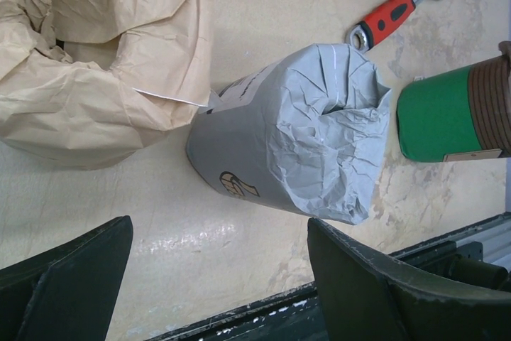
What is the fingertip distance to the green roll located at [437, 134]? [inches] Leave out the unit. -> 13.5
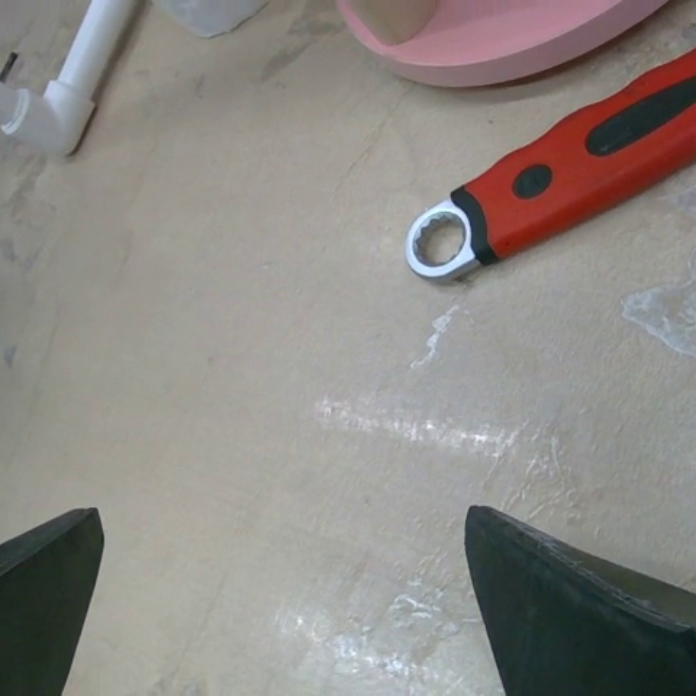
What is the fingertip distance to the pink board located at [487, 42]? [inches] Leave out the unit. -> 7.5
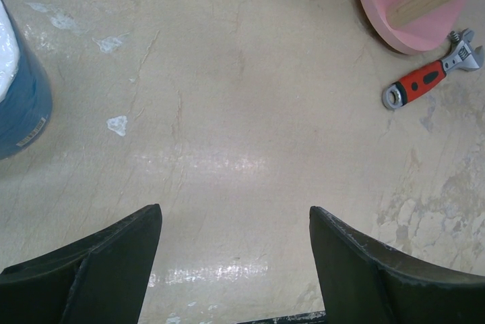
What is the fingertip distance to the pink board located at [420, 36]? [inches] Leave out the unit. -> 15.3
